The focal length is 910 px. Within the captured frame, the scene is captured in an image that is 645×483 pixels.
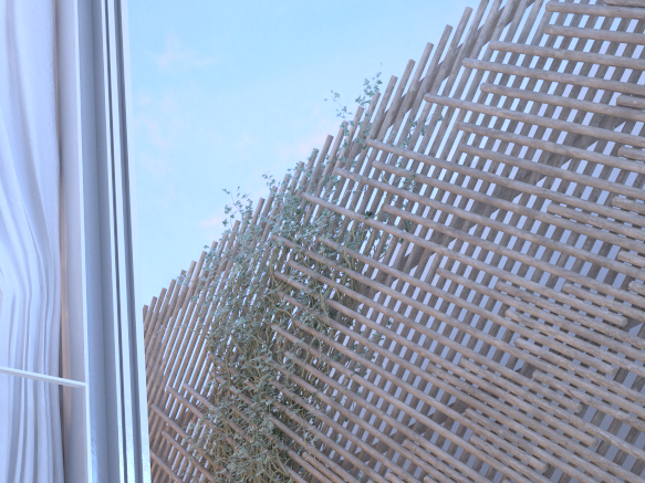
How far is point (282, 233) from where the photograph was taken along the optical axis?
5.07 metres

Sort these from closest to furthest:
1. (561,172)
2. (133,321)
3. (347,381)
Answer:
(133,321) → (561,172) → (347,381)

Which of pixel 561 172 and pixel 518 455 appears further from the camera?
pixel 561 172

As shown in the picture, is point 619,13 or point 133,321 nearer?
point 133,321

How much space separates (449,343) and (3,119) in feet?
6.36

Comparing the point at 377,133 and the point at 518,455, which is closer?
the point at 518,455

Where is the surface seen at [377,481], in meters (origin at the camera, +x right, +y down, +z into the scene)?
(0.25, 0.98, 3.84)

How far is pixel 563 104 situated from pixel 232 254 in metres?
2.17

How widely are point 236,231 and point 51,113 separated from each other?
8.94 ft

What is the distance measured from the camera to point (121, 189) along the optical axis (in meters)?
2.55

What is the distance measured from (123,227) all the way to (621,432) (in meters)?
2.95

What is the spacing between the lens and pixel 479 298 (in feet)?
12.7

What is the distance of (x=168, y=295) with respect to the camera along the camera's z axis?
19.2 feet

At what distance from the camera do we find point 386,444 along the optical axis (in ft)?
13.3

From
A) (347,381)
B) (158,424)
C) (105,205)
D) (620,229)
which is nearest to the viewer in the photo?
(105,205)

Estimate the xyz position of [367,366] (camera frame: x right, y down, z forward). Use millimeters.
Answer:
(205, 533, 4141)

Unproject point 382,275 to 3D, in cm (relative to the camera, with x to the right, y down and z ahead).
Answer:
(27, 16, 439)

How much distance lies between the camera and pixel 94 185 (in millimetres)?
2605

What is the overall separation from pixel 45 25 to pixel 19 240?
2.31 ft

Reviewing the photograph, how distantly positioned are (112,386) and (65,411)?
14 cm

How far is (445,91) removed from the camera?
446 cm

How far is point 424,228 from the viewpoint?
426cm

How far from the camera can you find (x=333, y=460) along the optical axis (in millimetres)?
4186
